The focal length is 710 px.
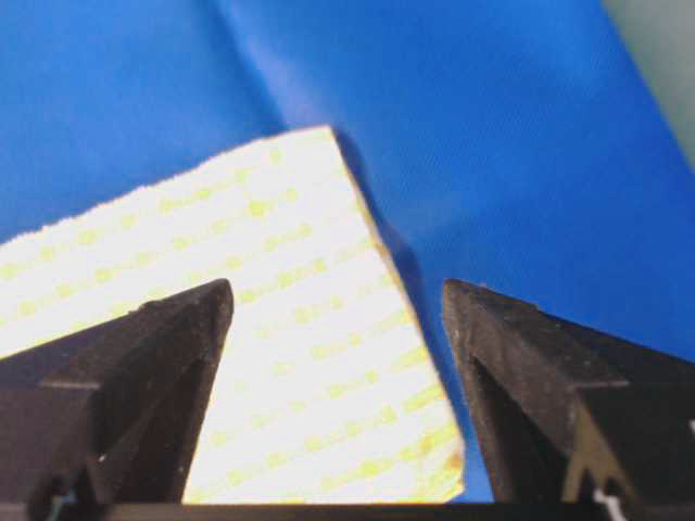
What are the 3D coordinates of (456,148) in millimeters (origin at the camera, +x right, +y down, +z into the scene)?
(42, -45, 262)

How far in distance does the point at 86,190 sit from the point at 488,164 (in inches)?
5.79

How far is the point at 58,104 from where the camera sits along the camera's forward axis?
26.3 centimetres

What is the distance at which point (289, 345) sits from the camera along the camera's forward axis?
0.792ft

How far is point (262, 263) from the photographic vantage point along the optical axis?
0.814 ft

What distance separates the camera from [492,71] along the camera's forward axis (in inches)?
10.59

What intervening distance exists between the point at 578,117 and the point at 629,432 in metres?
0.208

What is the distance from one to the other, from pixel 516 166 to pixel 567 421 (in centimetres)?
18.2

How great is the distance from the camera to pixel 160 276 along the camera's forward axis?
24.6cm

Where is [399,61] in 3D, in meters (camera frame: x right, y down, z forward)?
(0.021, -0.080, 0.269)

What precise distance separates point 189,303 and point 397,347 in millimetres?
125

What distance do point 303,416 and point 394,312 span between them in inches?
1.85

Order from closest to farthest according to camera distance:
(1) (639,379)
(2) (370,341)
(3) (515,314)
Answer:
(1) (639,379), (3) (515,314), (2) (370,341)

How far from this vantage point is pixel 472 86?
0.267m

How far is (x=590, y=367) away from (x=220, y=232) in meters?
0.174

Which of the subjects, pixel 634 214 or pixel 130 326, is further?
pixel 634 214

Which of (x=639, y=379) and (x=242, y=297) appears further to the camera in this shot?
(x=242, y=297)

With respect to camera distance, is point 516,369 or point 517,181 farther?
point 517,181

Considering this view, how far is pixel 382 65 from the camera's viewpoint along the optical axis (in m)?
0.269

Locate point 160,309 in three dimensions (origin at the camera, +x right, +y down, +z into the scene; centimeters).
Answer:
(-3.2, 0.7, 12.3)

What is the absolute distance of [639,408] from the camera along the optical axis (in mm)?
83

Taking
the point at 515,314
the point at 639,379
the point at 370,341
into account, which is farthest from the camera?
the point at 370,341

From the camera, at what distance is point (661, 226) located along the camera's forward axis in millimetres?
256
